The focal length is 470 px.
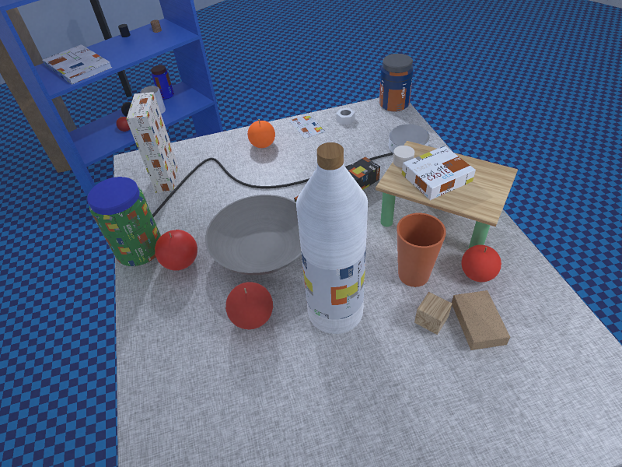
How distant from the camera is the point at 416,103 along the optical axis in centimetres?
256.5

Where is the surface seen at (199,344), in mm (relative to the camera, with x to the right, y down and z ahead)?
(-171, 169, 712)

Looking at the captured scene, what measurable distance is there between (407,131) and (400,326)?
468 mm

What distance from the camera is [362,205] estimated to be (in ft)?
1.818

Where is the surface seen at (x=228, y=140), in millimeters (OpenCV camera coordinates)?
(-191, -215, 1076)

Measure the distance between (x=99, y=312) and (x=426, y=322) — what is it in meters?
1.406

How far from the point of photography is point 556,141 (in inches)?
89.08

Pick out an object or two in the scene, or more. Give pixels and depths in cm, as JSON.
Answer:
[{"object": "jar", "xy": [124, 220], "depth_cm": 74.5}, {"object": "box", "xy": [438, 172], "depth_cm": 77.5}, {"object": "cube", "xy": [432, 313], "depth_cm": 68.2}]

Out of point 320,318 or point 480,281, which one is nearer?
point 320,318

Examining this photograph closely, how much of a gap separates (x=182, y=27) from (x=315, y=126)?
1180 millimetres

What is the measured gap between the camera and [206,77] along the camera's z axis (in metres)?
2.024

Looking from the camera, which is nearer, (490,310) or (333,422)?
(333,422)

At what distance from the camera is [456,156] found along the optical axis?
80.2cm

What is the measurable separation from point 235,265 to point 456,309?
1.208 ft

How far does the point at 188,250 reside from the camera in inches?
30.78

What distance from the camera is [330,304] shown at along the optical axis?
65.6 cm

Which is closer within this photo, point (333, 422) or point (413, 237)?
point (333, 422)

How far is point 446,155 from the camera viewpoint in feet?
2.641
